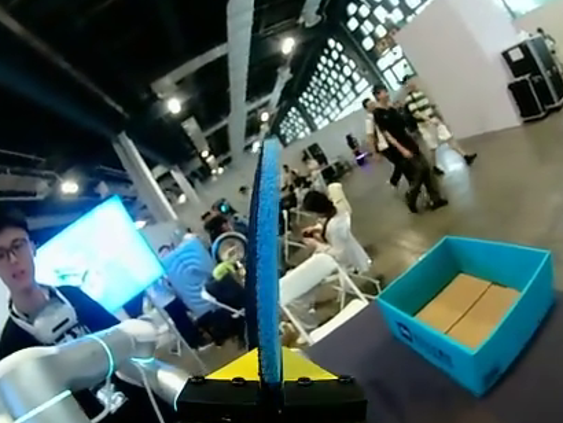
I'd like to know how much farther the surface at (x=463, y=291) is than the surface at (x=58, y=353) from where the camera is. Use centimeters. 36 centimetres.
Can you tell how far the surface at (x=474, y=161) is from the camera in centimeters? 387 centimetres.
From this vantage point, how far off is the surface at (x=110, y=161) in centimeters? 591 centimetres.
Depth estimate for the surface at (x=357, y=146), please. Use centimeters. 708 centimetres.
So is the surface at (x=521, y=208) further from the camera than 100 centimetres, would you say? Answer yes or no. Yes.
